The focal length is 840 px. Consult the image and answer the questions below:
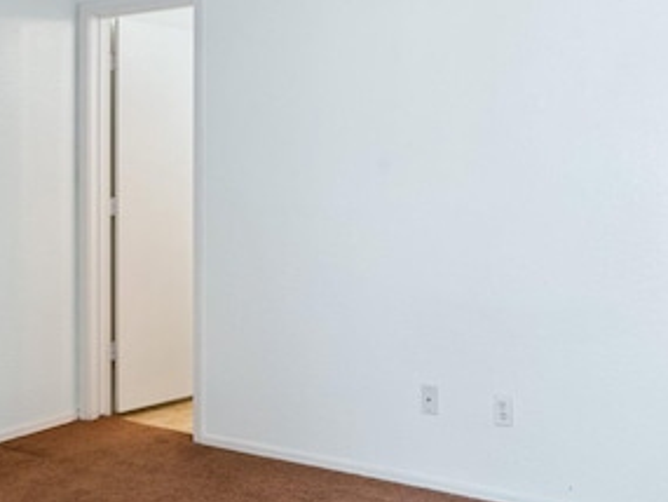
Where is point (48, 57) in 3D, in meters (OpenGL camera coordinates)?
(-1.39, 0.97, -4.40)

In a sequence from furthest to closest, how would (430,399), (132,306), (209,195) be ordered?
(132,306) > (209,195) > (430,399)

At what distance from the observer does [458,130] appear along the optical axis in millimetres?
3183

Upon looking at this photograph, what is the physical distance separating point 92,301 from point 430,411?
6.68 ft

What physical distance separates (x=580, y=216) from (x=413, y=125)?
0.78m

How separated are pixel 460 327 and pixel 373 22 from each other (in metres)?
1.27

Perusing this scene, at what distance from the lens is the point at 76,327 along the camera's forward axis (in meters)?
4.59

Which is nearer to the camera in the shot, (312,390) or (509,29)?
(509,29)

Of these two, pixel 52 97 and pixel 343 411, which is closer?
pixel 343 411

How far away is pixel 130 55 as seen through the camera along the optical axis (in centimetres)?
463

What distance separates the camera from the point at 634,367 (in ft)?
9.26

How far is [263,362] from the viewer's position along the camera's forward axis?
3.85 m

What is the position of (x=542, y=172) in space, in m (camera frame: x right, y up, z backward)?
(0.76, 0.29, -2.98)

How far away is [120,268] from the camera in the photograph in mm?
4657

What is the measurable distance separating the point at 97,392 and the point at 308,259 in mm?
1576

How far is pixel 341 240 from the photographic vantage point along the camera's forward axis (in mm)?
3554

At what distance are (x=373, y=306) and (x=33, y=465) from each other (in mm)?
1629

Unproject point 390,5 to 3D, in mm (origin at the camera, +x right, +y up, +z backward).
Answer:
(228, 985, -3335)

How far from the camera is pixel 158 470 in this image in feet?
12.3

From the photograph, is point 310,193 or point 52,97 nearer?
point 310,193

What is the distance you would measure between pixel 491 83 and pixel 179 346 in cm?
264

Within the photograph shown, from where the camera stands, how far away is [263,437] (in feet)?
12.7

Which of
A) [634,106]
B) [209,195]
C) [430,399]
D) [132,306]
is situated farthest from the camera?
[132,306]
